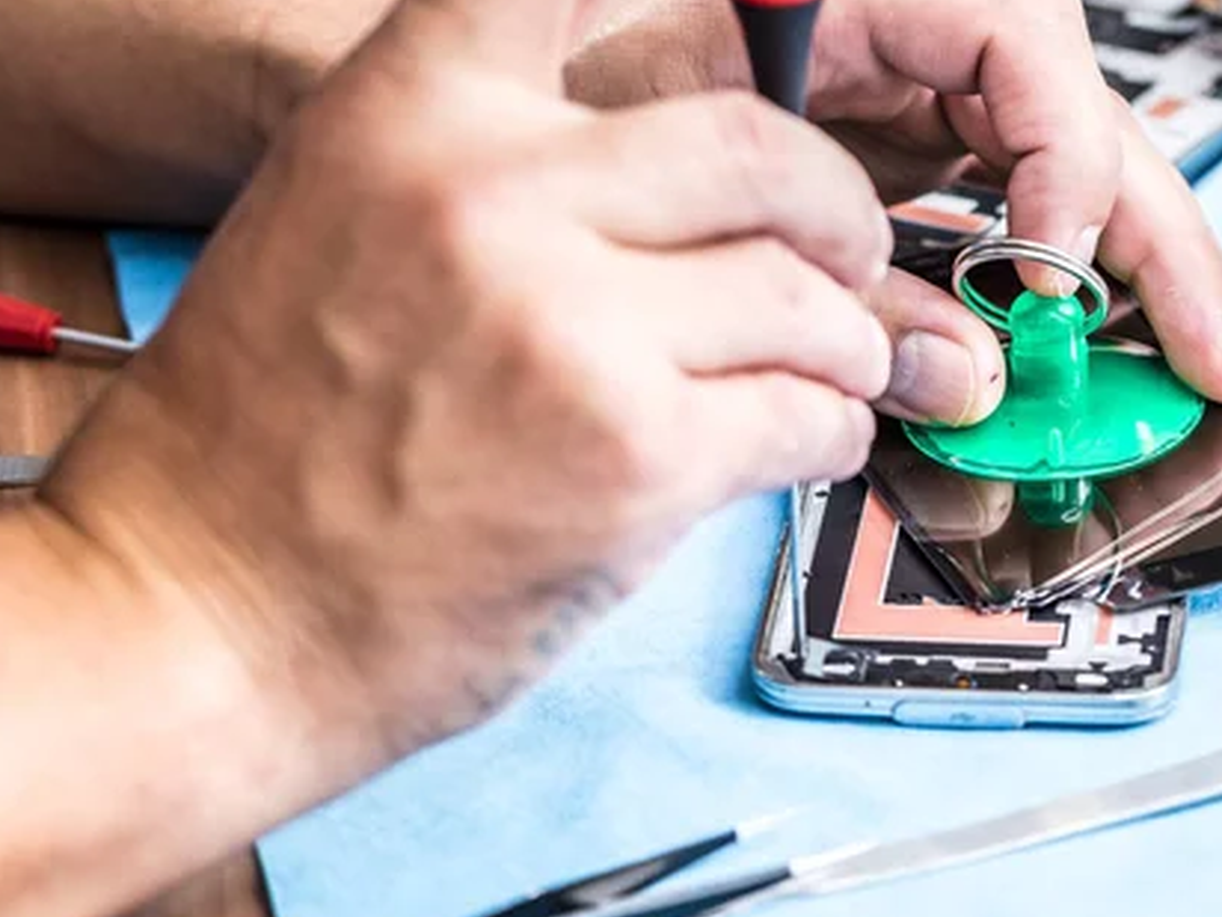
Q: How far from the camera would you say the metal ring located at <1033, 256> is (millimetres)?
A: 590 mm
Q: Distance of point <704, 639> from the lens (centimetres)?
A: 58.0 cm
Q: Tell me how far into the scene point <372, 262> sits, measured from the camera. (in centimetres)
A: 46.5 cm
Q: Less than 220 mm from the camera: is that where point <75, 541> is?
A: no
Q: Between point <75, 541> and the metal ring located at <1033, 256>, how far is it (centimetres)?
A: 18.3 cm
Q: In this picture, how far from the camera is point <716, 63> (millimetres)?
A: 615 mm
